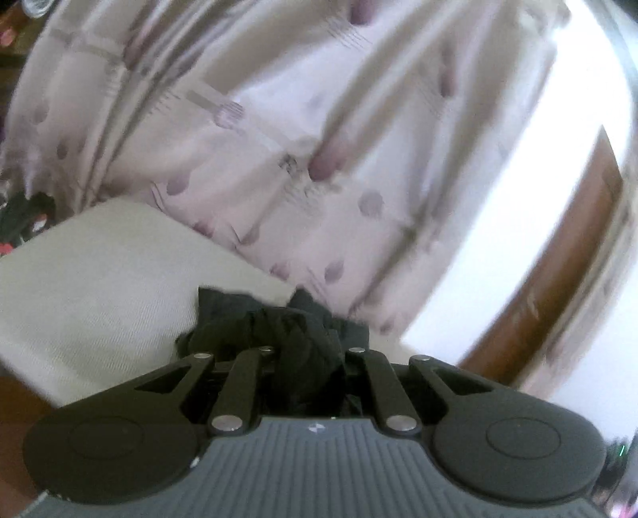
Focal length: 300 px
Prompt: Say whether the white worktop near (x=99, y=287) is located less than 200 millimetres from the camera that shot this.
Response: No

Prompt: Which one is closer to the lens, the spot at pixel (x=108, y=142) or the spot at pixel (x=524, y=293), in this image? Reply in plain English.
Response: Of the spot at pixel (x=108, y=142) and the spot at pixel (x=524, y=293), the camera is closer to the spot at pixel (x=108, y=142).

Prompt: How far is the spotted pale curtain near (x=278, y=140) from me, looking through this camera? Reply in plain English.
Response: The scene depth at the spotted pale curtain near (x=278, y=140) is 709 millimetres.

Prompt: Checking: how far is the spot at pixel (x=277, y=18) from my camera right now? Reply in plain English.
Response: From where the picture was taken, the spot at pixel (x=277, y=18) is about 526 millimetres away.

